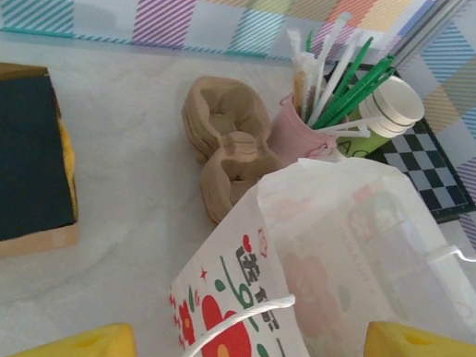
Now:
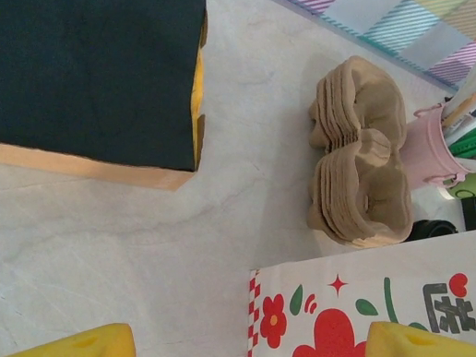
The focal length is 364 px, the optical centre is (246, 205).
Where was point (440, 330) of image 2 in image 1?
[249, 283]
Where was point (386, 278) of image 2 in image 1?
[221, 256]
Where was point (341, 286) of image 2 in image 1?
[205, 275]
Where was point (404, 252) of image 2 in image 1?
[221, 231]
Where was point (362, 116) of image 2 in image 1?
[230, 123]
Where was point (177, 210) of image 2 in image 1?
[83, 260]
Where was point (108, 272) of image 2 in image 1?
[30, 333]
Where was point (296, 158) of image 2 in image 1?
[187, 177]
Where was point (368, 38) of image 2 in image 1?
[234, 50]
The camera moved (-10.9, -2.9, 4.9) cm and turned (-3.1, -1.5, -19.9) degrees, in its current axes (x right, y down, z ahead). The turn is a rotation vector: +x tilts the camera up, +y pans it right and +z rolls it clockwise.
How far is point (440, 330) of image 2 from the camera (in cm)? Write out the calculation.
Match in image 1: (249, 283)
Lens distortion: small
Without the rotation = (249, 283) rotated by (3.1, 1.5, 19.9) degrees = (235, 261)
Disparity in x = 235 - 440 = -205 px
Pixels from centre = 235 - 246 = -11 px
Depth = (focal length × move right - pixels from centre × move ahead) / disparity = (364 × (-10.9) - (-11) × 4.9) / (-205) = (-3967.6 - (-53.9)) / (-205) = -3913.7 / (-205) = 19.1 cm
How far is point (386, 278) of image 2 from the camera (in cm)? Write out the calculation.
Match in image 1: (221, 256)
Lens distortion: small
Without the rotation = (221, 256) rotated by (3.1, 1.5, 19.9) degrees = (218, 227)
Disparity in x = 218 - 386 = -168 px
Pixels from centre = 218 - 246 = -28 px
Depth = (focal length × move right - pixels from centre × move ahead) / disparity = (364 × (-10.9) - (-28) × 4.9) / (-168) = (-3967.6 - (-137.2)) / (-168) = -3830.4 / (-168) = 22.8 cm
